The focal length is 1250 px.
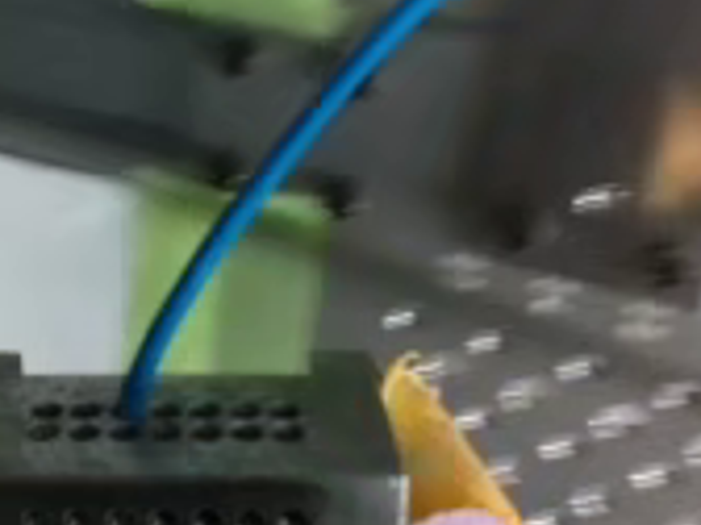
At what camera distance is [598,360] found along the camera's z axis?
0.962 feet

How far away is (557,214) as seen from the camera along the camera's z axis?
28.4cm

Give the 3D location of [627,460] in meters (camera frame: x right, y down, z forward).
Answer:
(0.061, 0.044, 0.297)

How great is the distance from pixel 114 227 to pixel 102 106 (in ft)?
0.104

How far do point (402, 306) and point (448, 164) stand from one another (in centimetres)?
3.6

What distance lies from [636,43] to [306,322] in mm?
100

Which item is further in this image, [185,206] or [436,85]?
[185,206]

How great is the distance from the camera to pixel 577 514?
11.96 inches

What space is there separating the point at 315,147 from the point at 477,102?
4.0 cm

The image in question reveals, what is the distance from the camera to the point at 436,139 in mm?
291

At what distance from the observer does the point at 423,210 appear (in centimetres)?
29.6

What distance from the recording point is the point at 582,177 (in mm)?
281

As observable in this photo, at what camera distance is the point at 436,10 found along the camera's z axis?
0.932 ft

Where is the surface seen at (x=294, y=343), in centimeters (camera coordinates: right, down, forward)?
(-1.4, 2.0, 31.6)

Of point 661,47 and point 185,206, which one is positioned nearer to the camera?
point 661,47

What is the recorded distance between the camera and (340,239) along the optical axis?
1.000 feet

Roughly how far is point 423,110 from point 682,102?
5.4 centimetres

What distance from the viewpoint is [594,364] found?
294 millimetres

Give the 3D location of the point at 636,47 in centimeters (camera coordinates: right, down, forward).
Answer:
(5.8, -4.4, 27.1)
